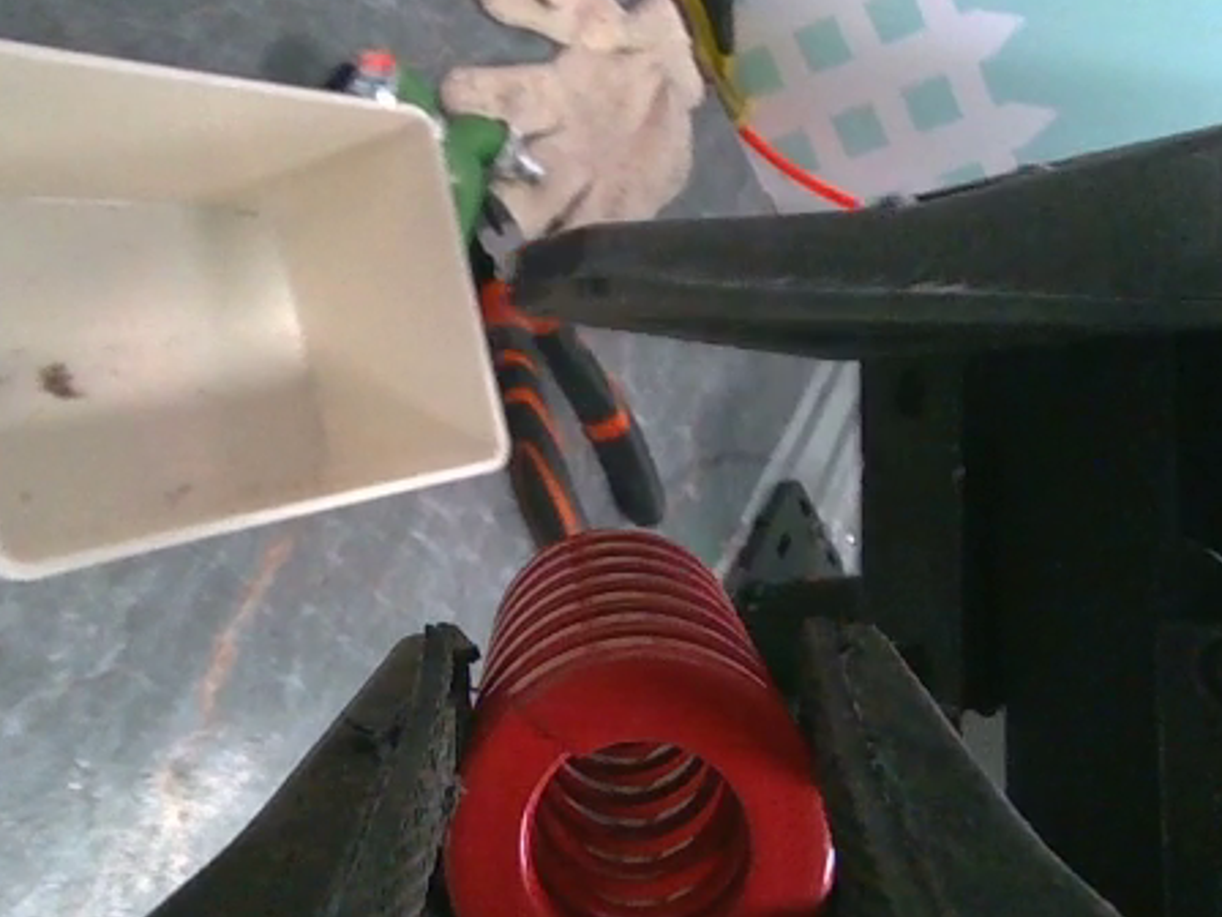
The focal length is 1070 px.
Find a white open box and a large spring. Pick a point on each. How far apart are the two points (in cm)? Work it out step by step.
White open box: at (148, 337), depth ≈ 30.4 cm
Large spring: at (636, 790), depth ≈ 8.7 cm
Offset in the image plane ≈ 14.9 cm
Depth offset = 30.4 - 8.7 = 21.7 cm
Straight-line distance = sqrt(offset in the image plane^2 + depth offset^2) = sqrt(14.9^2 + 21.7^2) = 26.3 cm
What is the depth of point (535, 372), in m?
0.434
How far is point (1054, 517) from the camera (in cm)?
12.4
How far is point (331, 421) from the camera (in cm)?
34.4
